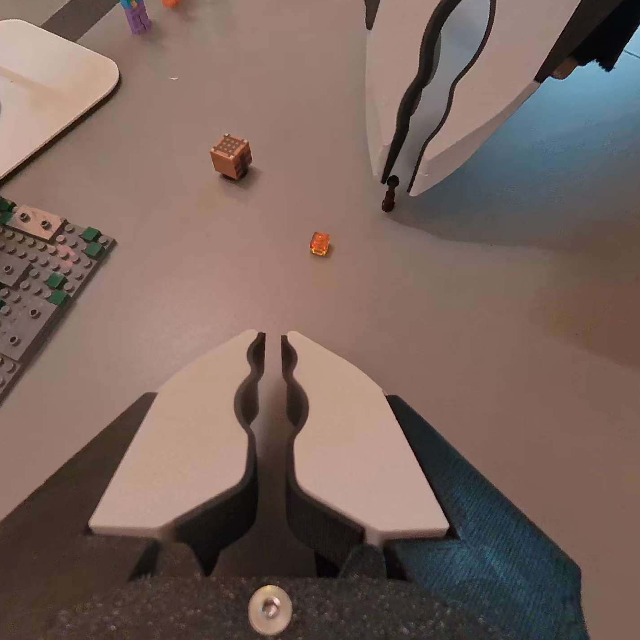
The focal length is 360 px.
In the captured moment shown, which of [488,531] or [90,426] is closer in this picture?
[488,531]

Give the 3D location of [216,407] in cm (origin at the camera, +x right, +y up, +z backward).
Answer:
(-2.6, -2.2, -8.5)

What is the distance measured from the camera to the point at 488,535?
0.063 meters

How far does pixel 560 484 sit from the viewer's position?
0.458 ft

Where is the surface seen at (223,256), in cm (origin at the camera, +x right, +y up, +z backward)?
(-5.3, 3.2, -19.0)

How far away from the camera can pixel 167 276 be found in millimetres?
184

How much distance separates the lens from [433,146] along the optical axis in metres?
0.167

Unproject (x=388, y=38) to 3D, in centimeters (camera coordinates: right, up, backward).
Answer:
(2.4, 10.6, -15.8)

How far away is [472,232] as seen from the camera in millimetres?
196

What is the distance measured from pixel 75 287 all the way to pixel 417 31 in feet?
0.613

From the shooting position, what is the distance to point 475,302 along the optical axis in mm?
177

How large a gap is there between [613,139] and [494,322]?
131mm

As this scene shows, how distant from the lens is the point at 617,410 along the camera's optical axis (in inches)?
6.05

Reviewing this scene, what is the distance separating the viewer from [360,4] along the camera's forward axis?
0.296 metres

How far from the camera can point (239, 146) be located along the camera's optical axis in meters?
0.205

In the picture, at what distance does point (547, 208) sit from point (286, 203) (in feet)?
0.429

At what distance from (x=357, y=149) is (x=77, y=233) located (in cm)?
16.5

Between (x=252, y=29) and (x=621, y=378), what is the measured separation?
1.043 ft

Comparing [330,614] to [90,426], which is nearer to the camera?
[330,614]

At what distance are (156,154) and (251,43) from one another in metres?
0.118
